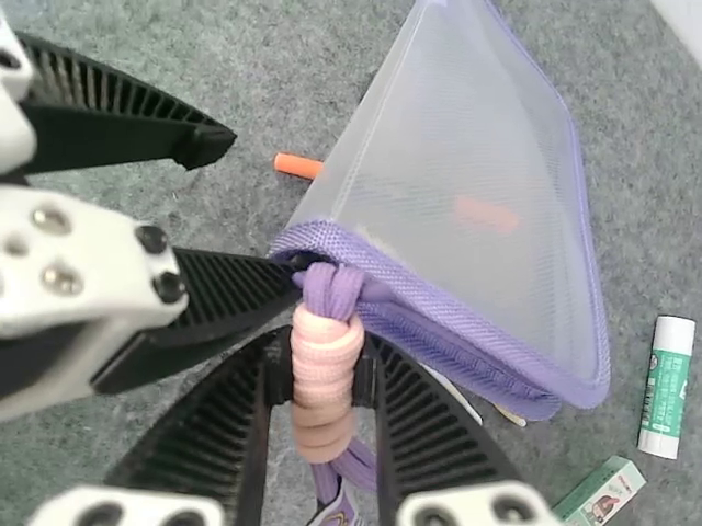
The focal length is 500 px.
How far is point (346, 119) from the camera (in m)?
0.29
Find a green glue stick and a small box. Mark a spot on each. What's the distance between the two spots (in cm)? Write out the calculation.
Green glue stick: at (668, 384), depth ≈ 28.9 cm
Small box: at (602, 496), depth ≈ 27.8 cm
Difference in the image plane ≈ 7.4 cm
Depth difference = 28.9 - 27.8 = 1.1 cm
Straight-line distance = sqrt(difference in the image plane^2 + depth difference^2) = sqrt(7.4^2 + 1.1^2) = 7.5 cm
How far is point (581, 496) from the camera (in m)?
0.28
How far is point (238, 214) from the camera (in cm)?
27.7
